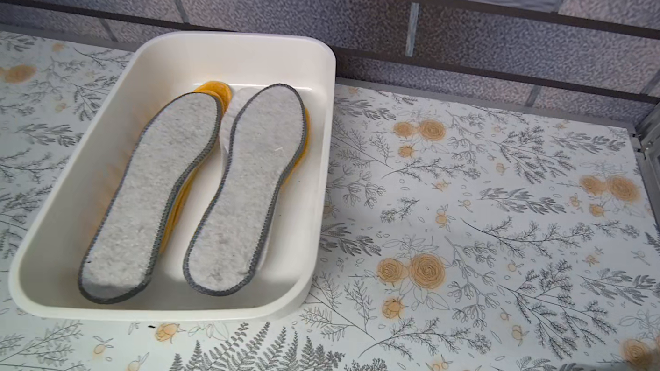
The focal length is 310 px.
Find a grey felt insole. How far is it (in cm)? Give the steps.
Location: (177, 140)
Edge pixels: (120, 182), (171, 207)
Size in pixels = √((171 - 120)² + (207 - 182)²) = 57 px
Real size ≈ 6.2 cm
Depth = focal length × real size / size in pixels = 310 × 6.2 / 57 = 33.7 cm
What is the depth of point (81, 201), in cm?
31.0
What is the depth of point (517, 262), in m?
0.36
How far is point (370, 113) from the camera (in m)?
0.46
